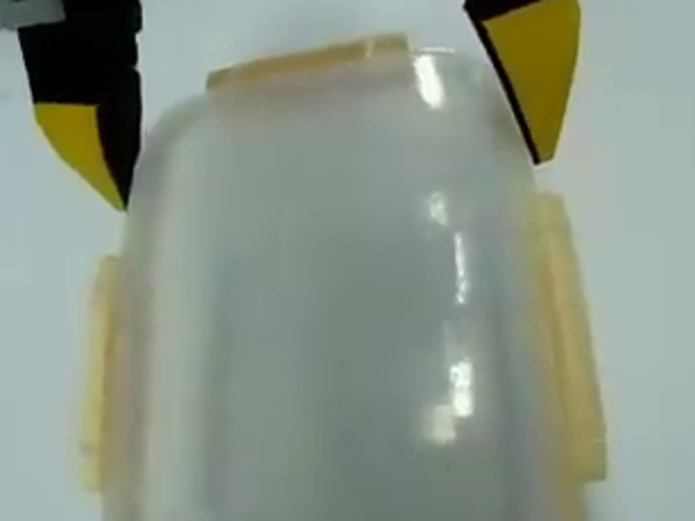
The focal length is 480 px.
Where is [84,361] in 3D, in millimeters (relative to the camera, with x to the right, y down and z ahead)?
(-118, 42, 189)

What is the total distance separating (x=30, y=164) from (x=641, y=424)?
0.35m

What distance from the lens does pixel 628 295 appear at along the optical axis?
15.5 cm

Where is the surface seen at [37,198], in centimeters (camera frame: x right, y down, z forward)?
(-18.4, -4.3, 24.3)

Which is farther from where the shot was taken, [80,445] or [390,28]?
[390,28]

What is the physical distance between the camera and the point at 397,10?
0.788 ft

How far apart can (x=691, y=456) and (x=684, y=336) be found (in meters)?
0.04

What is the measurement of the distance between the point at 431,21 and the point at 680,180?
0.480 ft

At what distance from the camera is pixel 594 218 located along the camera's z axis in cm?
17.0

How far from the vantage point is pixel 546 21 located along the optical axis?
0.08 m

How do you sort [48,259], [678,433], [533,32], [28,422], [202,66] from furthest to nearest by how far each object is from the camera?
[202,66] > [48,259] > [28,422] > [678,433] > [533,32]

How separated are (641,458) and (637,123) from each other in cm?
14.3

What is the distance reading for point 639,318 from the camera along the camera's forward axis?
0.15 metres

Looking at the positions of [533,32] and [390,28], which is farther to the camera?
[390,28]

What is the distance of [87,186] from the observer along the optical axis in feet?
0.77

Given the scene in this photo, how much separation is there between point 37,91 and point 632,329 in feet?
0.66

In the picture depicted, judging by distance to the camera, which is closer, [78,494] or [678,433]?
[678,433]

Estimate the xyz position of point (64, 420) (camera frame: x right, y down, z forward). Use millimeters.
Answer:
(-127, 68, 180)

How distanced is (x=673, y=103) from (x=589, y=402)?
15.3 centimetres

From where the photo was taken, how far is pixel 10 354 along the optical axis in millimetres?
202

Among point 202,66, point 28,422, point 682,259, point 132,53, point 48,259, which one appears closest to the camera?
point 132,53

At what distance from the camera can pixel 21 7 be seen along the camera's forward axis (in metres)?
0.08

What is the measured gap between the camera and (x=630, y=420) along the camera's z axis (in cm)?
13.7
